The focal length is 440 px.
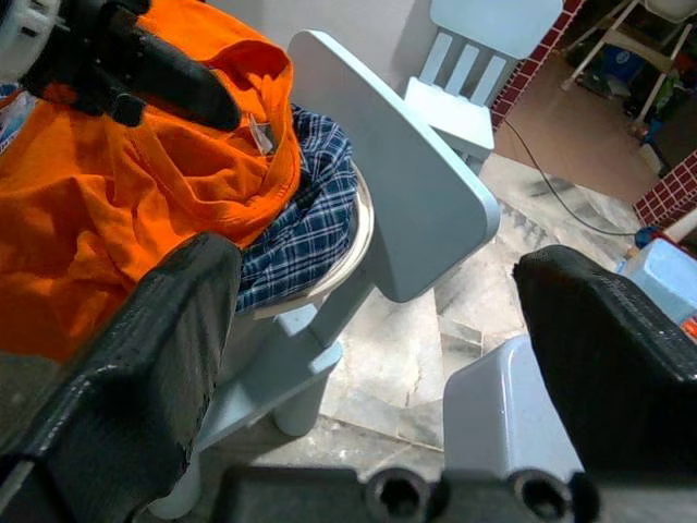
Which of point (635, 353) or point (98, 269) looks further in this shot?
point (98, 269)

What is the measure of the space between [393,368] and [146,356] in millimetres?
1009

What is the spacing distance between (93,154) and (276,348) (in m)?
0.414

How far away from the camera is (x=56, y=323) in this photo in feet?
0.913

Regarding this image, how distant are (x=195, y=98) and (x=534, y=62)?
4.560 feet

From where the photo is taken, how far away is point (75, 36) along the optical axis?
0.213 metres

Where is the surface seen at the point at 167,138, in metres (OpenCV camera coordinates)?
(-0.127, -0.084, 0.312)

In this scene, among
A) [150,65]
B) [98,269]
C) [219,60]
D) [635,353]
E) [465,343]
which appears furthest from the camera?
[465,343]

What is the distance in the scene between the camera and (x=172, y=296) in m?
0.070

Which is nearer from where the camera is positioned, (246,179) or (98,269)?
(98,269)

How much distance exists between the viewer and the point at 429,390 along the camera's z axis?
3.362 feet

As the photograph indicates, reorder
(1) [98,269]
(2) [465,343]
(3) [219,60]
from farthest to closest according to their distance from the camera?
(2) [465,343] → (3) [219,60] → (1) [98,269]

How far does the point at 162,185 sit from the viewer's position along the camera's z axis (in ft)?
1.002

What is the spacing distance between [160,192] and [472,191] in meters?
0.274

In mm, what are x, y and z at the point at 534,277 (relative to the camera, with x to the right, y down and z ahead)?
(40, 4, 94)

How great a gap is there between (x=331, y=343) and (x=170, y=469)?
2.021 feet

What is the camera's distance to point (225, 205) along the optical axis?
0.316 meters

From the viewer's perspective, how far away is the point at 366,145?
498 millimetres

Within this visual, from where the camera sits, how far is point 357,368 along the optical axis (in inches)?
39.38

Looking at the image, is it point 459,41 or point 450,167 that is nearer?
point 450,167

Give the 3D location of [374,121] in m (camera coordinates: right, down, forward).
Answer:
(0.029, -0.149, 0.483)

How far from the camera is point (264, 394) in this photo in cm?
60.1

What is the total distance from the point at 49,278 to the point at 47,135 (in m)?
0.093
